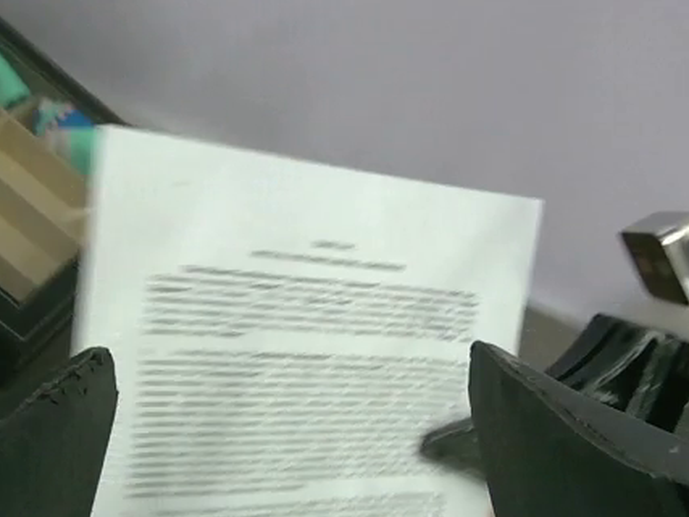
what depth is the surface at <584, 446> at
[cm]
approximately 9.1 cm

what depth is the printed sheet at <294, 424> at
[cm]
approximately 27.5 cm

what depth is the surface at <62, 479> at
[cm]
approximately 10.9 cm

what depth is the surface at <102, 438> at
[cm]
approximately 13.2 cm

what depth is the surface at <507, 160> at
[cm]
approximately 82.3 cm

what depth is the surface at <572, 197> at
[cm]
approximately 88.2 cm

